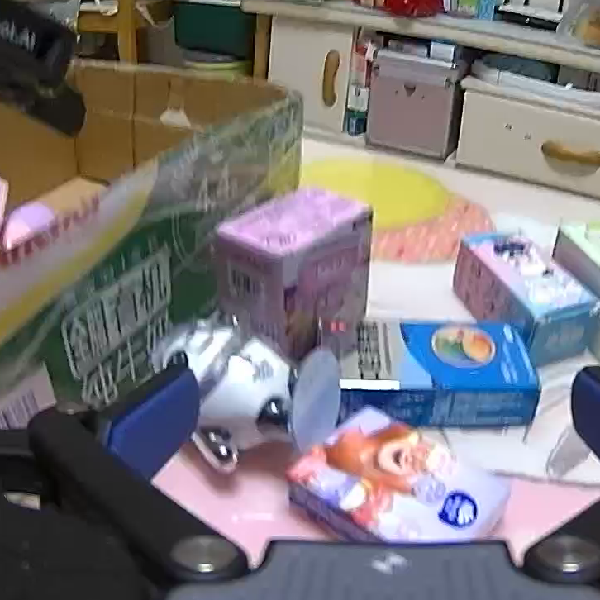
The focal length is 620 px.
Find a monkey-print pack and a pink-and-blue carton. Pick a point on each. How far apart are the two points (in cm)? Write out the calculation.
Monkey-print pack: at (400, 476), depth ≈ 20.8 cm
Pink-and-blue carton: at (524, 294), depth ≈ 30.2 cm
Gap in the image plane ≈ 8.5 cm
Depth gap = 30.2 − 20.8 = 9.4 cm
Straight-line distance = √(gap in the image plane² + depth gap²) = √(8.5² + 9.4²) = 12.7 cm
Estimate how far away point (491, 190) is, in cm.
50.6
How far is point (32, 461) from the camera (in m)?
0.07
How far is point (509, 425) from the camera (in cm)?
26.8
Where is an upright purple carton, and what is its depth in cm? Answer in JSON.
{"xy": [301, 261], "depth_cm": 26.5}
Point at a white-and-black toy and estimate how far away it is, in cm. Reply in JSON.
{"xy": [243, 377], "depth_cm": 22.3}
